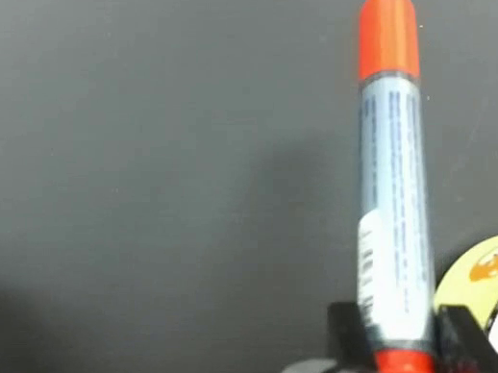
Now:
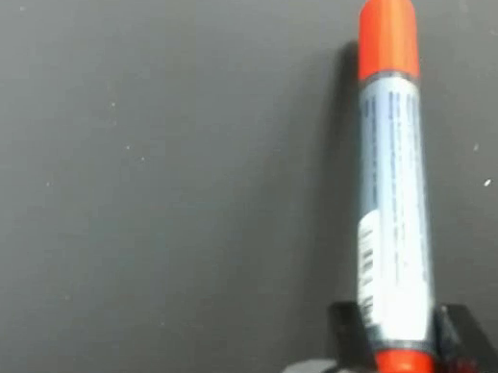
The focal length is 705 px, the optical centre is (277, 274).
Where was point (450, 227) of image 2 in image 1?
[344, 164]
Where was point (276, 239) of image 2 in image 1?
[211, 145]
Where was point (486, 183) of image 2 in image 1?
hidden
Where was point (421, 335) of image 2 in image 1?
moved
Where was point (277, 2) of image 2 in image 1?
out of view
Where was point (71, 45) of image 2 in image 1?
out of view
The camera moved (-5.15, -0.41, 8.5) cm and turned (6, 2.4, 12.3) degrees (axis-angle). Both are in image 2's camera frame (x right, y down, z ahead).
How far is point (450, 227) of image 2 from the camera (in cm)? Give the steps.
Match in image 1: (344, 164)
Lens distortion: small
Corrected for the turn = (344, 164) rotated by (-6, -2.4, -12.3) degrees = (297, 230)
Shift in x = 297 − 450 = -153 px
Pixels from centre = 297 − 277 = 20 px
Depth = (focal length × move right − pixels from centre × move ahead) ÷ shift = (705 × (-5.15) − 20 × 8.5) ÷ (-153) = (-3630.75 − 170) ÷ (-153) = -3800.75 ÷ (-153) = 24.8 cm
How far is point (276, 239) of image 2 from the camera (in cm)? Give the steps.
Match in image 1: (211, 145)
Lens distortion: small
Corrected for the turn = (211, 145) rotated by (-6, -2.4, -12.3) degrees = (164, 239)
Shift in x = 164 − 276 = -112 px
Pixels from centre = 164 − 277 = -113 px
Depth = (focal length × move right − pixels from centre × move ahead) ÷ shift = (705 × (-5.15) − (-113) × 8.5) ÷ (-112) = (-3630.75 − (-960.5)) ÷ (-112) = -2670.25 ÷ (-112) = 23.8 cm
